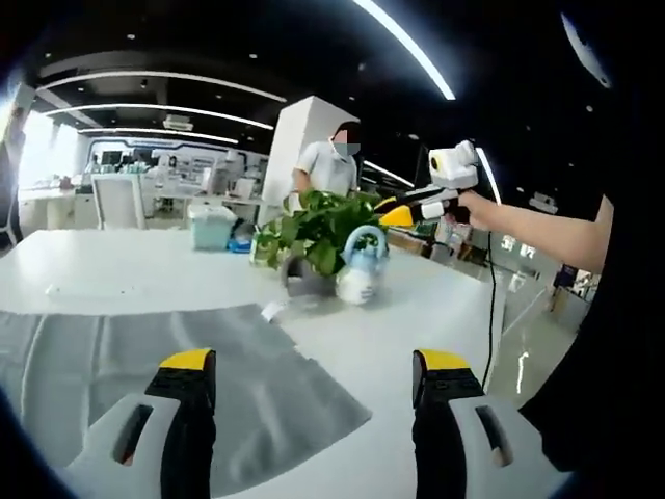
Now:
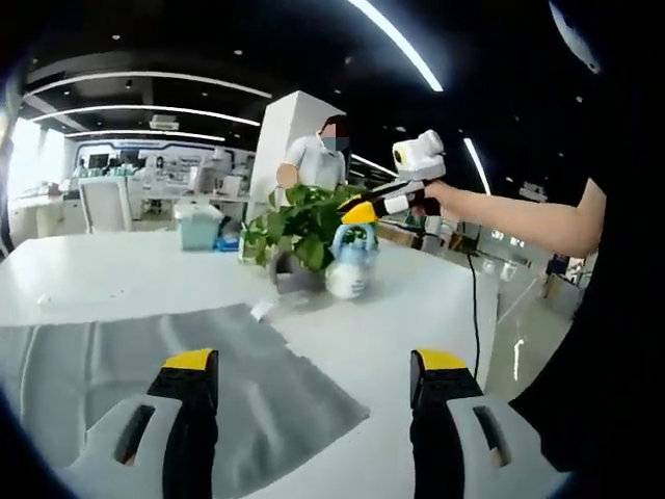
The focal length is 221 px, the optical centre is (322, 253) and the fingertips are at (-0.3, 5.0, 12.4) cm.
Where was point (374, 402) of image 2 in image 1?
[377, 405]
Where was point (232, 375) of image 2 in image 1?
[239, 375]
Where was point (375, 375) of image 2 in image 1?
[380, 379]
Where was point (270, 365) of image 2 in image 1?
[278, 366]
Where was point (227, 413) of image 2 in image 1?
[232, 412]
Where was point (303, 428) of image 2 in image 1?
[308, 428]
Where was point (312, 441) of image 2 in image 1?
[315, 440]
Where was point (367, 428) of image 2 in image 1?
[369, 430]
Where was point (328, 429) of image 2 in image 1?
[332, 430]
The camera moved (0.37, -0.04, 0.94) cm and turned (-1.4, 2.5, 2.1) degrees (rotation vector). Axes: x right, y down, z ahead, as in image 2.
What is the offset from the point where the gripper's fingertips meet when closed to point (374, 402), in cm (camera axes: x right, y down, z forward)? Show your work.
Same point in image 1: (377, 405)
Lens distortion: too large to triangulate
Depth by eye: about 25.4 cm
Right of the camera: about 7.4 cm
Down from the camera: about 21.2 cm
From the fingertips = (right, down, depth) - fingertips = (7.4, 21.2, 25.4) - (-0.3, 5.0, 12.4) = (7.7, 16.2, 13.0) cm
Between the fingers? no
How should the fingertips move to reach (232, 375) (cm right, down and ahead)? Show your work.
Same point in image 1: (239, 375)
Lens distortion: too large to triangulate
Depth by eye: about 25.8 cm
Right of the camera: about -12.7 cm
Down from the camera: about 17.3 cm
From the fingertips = (right, down, depth) - fingertips = (-12.7, 17.3, 25.8) - (-0.3, 5.0, 12.4) = (-12.4, 12.3, 13.4) cm
Between the fingers? no
